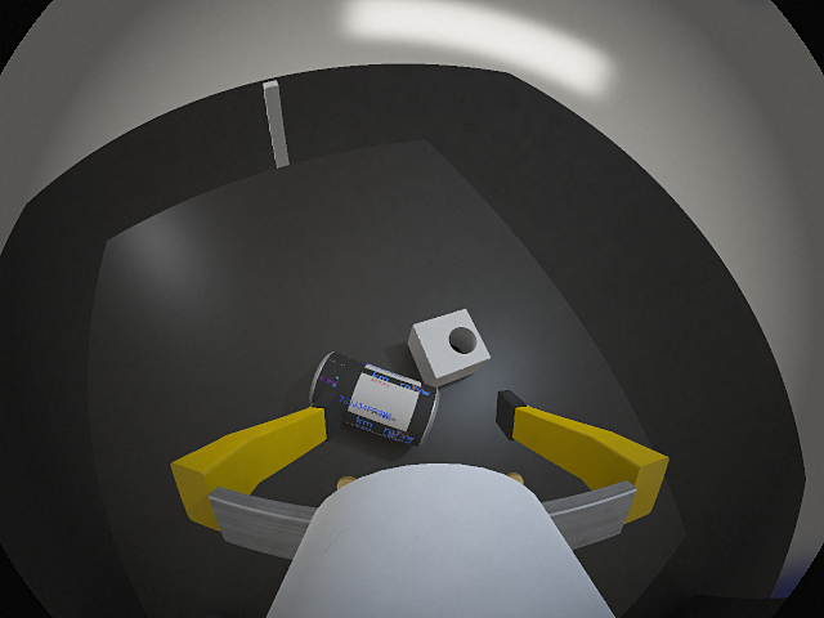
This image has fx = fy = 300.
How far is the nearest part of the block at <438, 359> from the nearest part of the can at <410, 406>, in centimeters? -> 0.5 cm
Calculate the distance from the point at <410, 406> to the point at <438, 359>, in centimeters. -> 6.3 cm
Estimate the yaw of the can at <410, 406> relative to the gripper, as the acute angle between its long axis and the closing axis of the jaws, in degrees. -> 17 deg
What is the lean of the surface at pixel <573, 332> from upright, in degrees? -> 90 deg
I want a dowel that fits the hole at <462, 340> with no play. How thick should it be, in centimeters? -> 3.3 cm
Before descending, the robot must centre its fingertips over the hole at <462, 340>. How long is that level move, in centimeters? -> 12.1 cm
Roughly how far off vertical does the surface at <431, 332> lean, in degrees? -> 90 deg
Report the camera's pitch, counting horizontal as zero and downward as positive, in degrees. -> 59 deg
